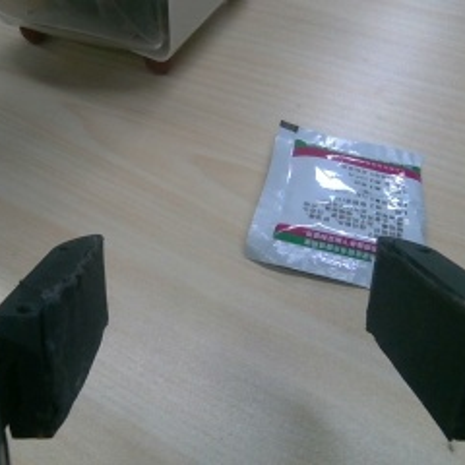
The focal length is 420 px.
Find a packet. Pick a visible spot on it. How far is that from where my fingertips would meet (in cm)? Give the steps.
Where the fingertips would meet: at (231, 264), depth ~ 11.2 cm
Packet: at (340, 198), depth ~ 17.5 cm
Forward = object depth - fingertip depth = 17.5 - 11.2 = 6.3 cm
Right of the fingertips ~ 5.0 cm
Down from the fingertips ~ -2.3 cm
Straight-line distance = sqrt(forward**2 + right**2 + down**2) = sqrt(6.3**2 + 5.0**2 + (-2.3)**2) = 8.4 cm
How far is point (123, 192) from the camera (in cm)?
18.8
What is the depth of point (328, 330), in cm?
14.8
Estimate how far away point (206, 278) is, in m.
0.16
